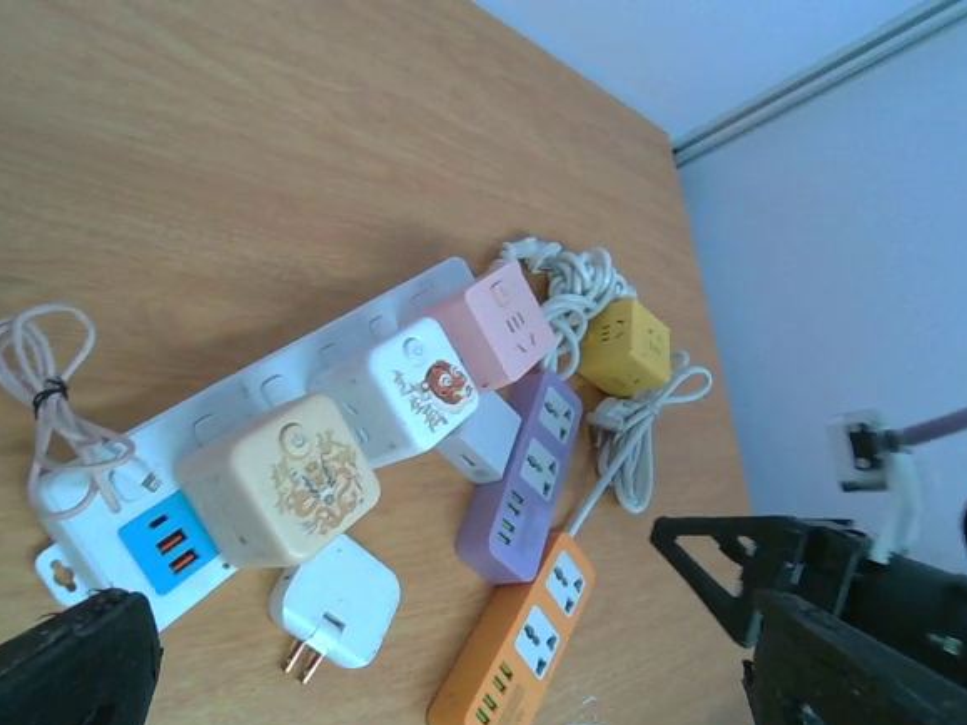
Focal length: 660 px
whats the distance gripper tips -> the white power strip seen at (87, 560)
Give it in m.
roughly 0.217 m
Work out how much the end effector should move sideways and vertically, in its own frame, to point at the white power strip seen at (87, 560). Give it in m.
It's 0.144 m to the left and 0.098 m down in the gripper's frame.
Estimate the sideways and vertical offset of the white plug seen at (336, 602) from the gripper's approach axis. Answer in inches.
The sideways and vertical offset from the gripper's axis to the white plug seen at (336, 602) is 2.4 in to the left and 6.8 in down.
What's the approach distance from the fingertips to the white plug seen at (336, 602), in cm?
18.7 cm more.
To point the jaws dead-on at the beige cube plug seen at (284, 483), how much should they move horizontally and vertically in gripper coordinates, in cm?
To line the gripper up with the beige cube plug seen at (284, 483) in its own frame, it should move 6.5 cm to the left and 7.0 cm down.
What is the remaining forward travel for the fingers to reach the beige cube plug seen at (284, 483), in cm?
I'd say 14.3 cm.
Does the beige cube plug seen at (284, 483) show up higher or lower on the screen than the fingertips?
In the photo, the beige cube plug seen at (284, 483) appears higher than the fingertips.
